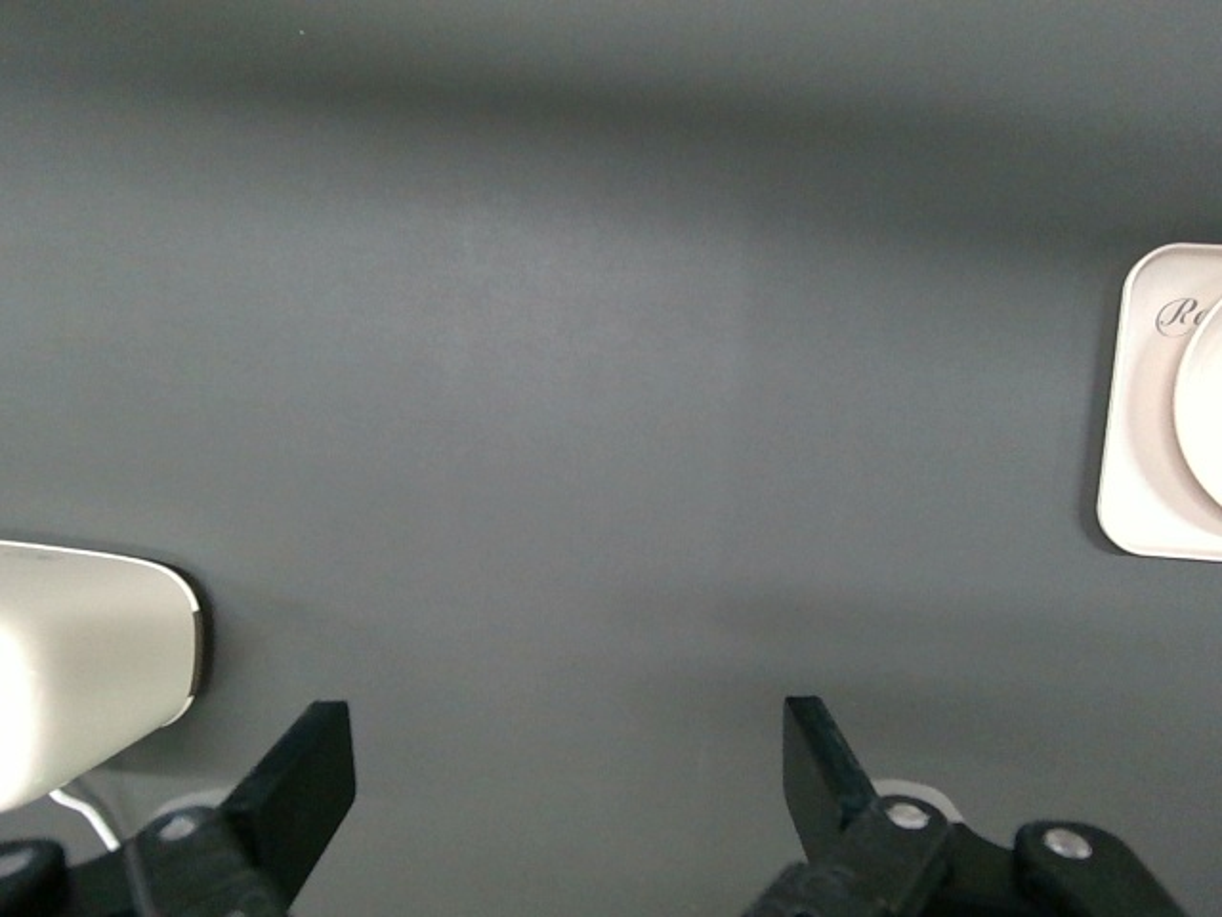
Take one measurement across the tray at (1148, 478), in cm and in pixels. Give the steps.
True size ≈ 21.8 cm
Edges: (1159, 249), (1159, 556)
Size in pixels = 556 - 249 = 307 px
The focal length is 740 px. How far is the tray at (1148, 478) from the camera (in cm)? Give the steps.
Distance from the camera = focal length * true size / size in pixels = 740 * 21.8 / 307 = 52.5 cm
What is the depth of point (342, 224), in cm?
55.9
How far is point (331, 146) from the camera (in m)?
0.555
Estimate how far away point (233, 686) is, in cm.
59.4
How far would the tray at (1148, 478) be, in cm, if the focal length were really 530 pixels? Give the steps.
Distance from the camera = focal length * true size / size in pixels = 530 * 21.8 / 307 = 37.6 cm
